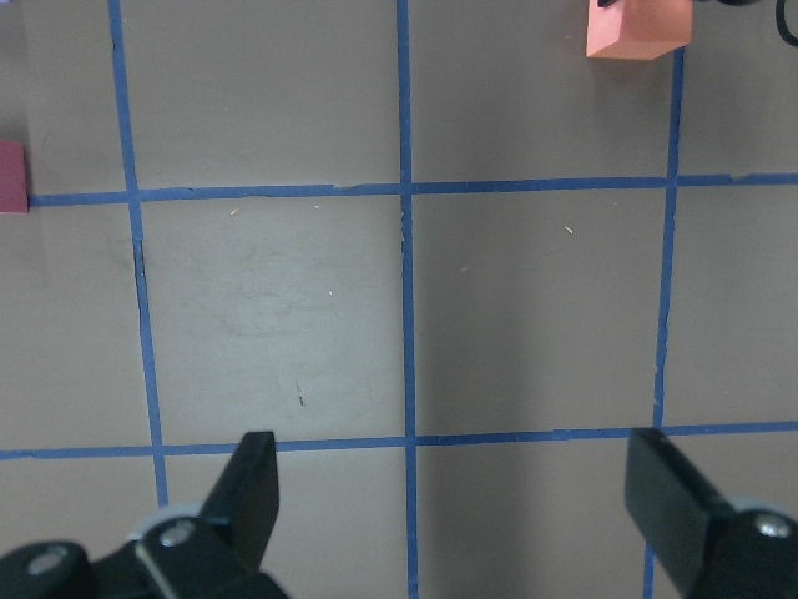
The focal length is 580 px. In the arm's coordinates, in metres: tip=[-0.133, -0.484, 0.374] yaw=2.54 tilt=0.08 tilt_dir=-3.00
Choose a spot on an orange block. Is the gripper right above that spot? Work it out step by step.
Orange block: pixel (636, 30)
Going straight down, the gripper lands at: (407, 275)
Gap right in the image ~ 0.175 m
Gap up in the image ~ 0.194 m
Image right, in the arm's axes = (cos(yaw), sin(yaw)) = (cos(2.54), sin(2.54)) = (-0.824, 0.566)
Image up, in the arm's axes = (-sin(yaw), cos(yaw)) = (-0.566, -0.824)
Move = gap right * image right + gap up * image up = 0.175 * (-0.824, 0.566) + 0.194 * (-0.566, -0.824) = (-0.254, -0.061) m
Target = tip + move = (-0.133, -0.484) + (-0.254, -0.061) = (-0.387, -0.545) m
Length of the move = sqrt((-0.254)**2 + (-0.061)**2) = 0.261 m
Lined up (within 0.02 m)? 0.261 >= 0.02, so no
